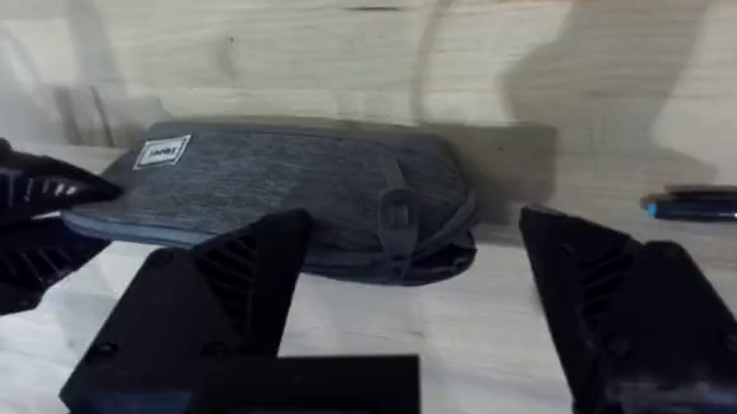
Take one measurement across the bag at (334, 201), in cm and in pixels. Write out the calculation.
Real size ≈ 19.6 cm
Endpoints: (120, 186), (475, 212)
Size in pixels = sqrt((475 - 120)^2 + (212 - 186)^2) = 356 px
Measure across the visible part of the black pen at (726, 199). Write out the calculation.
Real size ≈ 1.8 cm
Endpoints: (726, 221), (727, 185)
Size in pixels = sqrt((727 - 726)^2 + (221 - 185)^2) = 36 px
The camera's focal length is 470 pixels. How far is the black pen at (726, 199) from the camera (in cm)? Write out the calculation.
Distance = focal length * real size / size in pixels = 470 * 1.8 / 36 = 23.5 cm
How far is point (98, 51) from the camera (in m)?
0.314
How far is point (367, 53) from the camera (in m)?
0.262
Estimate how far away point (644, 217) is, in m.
0.249
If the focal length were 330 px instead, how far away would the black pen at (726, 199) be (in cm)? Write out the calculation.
Distance = focal length * real size / size in pixels = 330 * 1.8 / 36 = 16.5 cm
